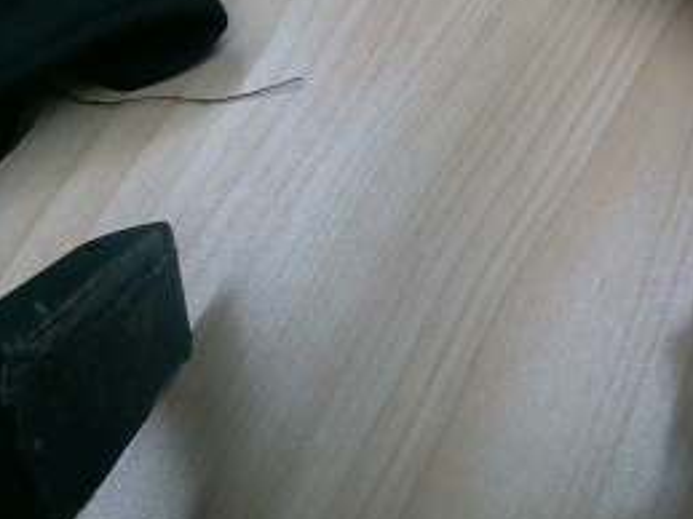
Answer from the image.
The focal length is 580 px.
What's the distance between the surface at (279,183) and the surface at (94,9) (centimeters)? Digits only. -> 4.2
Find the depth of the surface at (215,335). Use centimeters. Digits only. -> 10.0
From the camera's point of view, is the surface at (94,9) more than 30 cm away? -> Nope
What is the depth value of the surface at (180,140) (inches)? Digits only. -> 4.5
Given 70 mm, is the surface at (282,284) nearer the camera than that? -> Nope
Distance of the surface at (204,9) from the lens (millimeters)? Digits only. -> 111
